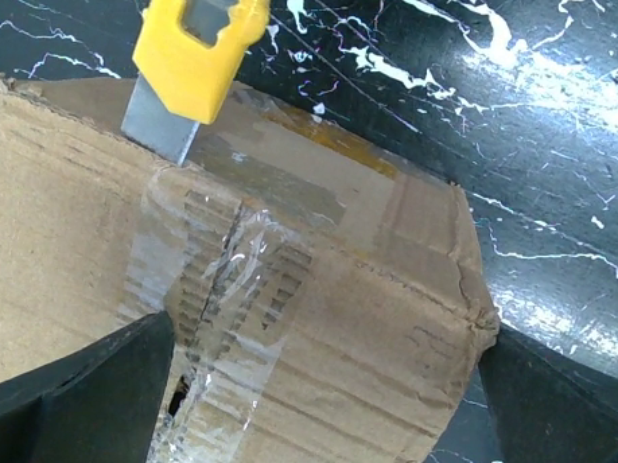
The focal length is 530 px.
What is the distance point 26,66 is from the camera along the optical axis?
33.5 cm

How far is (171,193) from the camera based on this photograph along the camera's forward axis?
0.133m

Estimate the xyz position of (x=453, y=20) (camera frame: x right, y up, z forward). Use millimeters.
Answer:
(75, 109, 273)

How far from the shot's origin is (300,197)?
0.149 metres

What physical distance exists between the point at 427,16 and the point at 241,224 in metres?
0.198

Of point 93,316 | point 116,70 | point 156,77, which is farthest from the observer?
point 116,70

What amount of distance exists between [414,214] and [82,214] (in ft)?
0.353

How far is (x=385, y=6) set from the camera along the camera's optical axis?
0.915ft

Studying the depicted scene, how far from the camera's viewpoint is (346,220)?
0.148 metres

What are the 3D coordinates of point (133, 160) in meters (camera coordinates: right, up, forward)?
(-0.043, 0.017, 0.132)

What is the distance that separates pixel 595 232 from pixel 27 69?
35.2 cm

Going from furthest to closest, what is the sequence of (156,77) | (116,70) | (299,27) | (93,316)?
(116,70), (299,27), (93,316), (156,77)

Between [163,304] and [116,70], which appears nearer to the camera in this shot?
[163,304]

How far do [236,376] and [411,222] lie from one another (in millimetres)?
75

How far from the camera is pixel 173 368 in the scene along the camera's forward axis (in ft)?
0.485

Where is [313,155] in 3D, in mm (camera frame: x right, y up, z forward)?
(2, 29, 203)

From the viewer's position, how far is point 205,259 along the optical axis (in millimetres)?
135

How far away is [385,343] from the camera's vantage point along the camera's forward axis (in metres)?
0.133

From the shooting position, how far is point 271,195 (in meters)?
0.139

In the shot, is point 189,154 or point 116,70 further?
point 116,70

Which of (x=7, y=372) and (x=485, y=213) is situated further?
(x=485, y=213)

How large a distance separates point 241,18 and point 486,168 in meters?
0.207

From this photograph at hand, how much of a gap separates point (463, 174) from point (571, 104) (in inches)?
2.55
